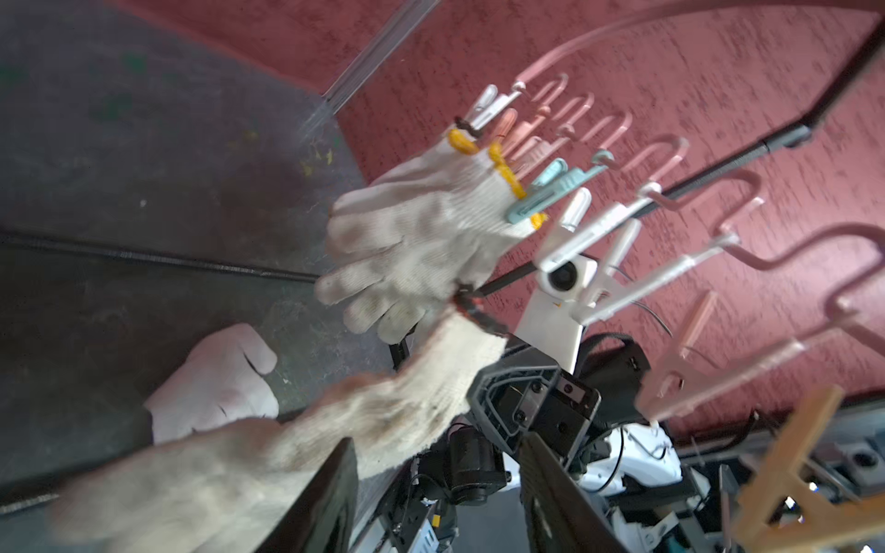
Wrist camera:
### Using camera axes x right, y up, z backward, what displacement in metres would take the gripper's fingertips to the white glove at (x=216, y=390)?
(-0.219, -0.057, -0.211)

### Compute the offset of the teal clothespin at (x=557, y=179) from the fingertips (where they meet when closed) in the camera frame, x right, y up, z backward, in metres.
(0.085, 0.114, -0.128)

